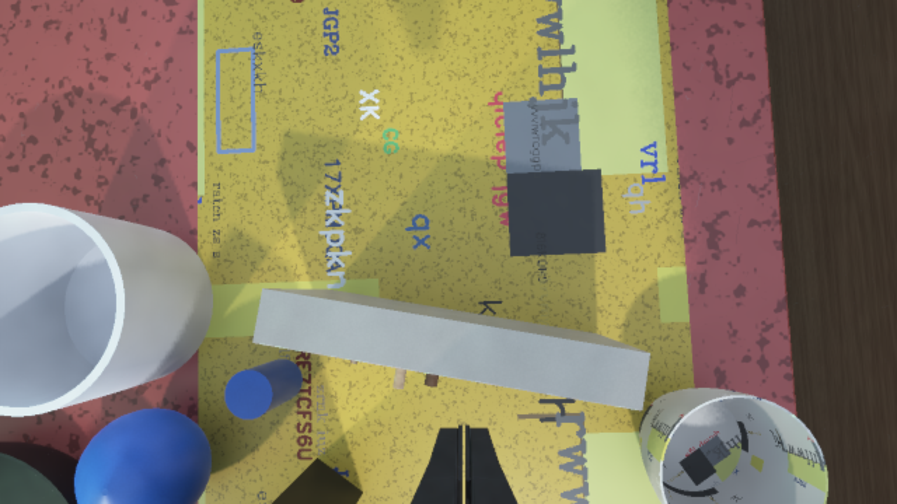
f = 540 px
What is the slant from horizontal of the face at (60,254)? 88°
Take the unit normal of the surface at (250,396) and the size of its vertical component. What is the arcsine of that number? 90°
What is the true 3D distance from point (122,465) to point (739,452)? 33.2 centimeters
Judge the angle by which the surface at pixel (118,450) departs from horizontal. 36°
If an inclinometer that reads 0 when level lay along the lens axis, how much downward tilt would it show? 84°
